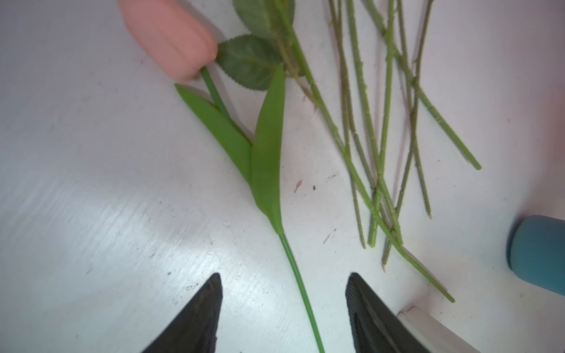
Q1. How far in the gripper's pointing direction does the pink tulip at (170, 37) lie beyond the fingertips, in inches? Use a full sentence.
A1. Looking down the gripper's axis, the fingertips are behind the pink tulip at (170, 37) by 2.3 in.

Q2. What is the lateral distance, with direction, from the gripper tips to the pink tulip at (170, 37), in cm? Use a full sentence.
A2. The left-right offset of the pink tulip at (170, 37) with respect to the end effector is 5.8 cm to the left.

